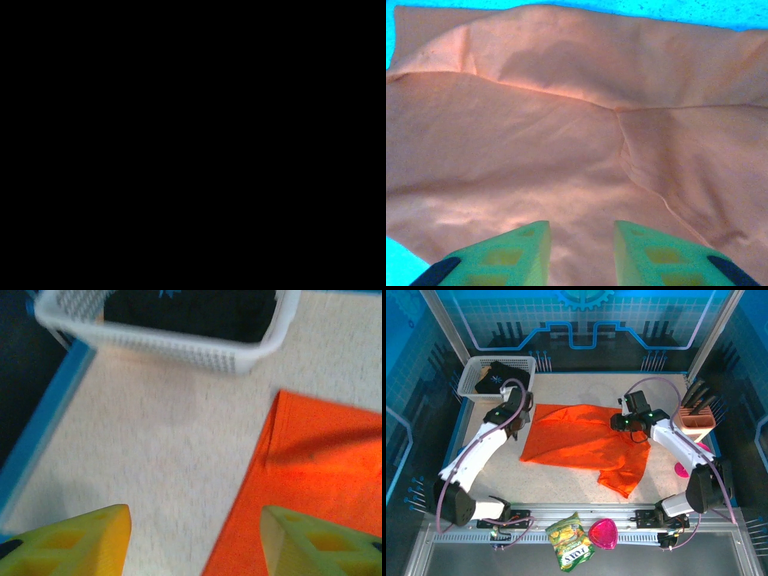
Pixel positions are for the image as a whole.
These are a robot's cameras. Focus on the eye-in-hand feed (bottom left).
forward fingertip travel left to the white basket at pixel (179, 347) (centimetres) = 23.2
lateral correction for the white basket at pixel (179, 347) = left
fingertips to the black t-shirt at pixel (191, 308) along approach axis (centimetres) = 32.2
